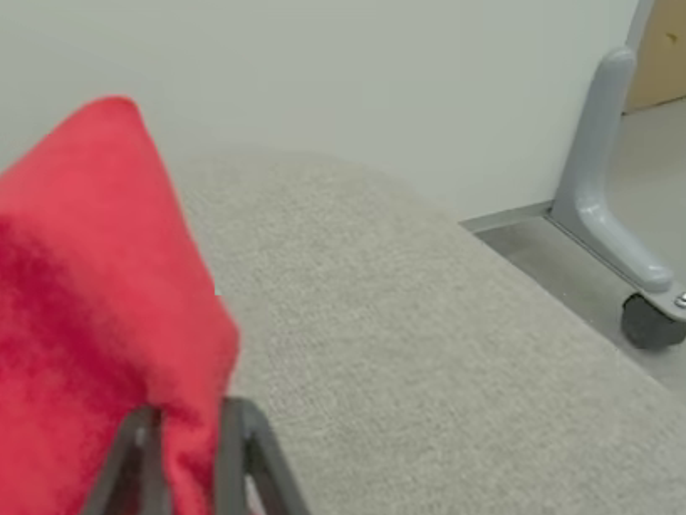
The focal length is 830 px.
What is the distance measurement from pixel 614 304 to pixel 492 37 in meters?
0.402

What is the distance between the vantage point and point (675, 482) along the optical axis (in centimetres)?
25.3

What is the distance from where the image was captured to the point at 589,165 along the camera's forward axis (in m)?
0.976

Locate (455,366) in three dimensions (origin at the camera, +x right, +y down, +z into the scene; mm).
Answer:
(36, 36, 285)

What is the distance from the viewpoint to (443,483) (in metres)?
0.241

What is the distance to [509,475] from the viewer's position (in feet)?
0.810

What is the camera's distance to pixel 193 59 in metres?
0.668

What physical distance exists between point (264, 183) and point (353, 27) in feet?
1.280

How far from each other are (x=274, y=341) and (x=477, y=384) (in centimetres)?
6.6

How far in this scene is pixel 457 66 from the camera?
2.669ft

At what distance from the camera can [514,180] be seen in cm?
93.9

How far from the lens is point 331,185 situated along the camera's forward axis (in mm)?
382

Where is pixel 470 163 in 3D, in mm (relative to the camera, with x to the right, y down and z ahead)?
(123, -91, 892)

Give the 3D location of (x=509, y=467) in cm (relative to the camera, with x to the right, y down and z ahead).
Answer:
(4.7, 6.1, 24.9)

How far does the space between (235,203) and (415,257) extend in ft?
0.257

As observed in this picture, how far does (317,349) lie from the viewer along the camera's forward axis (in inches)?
11.09
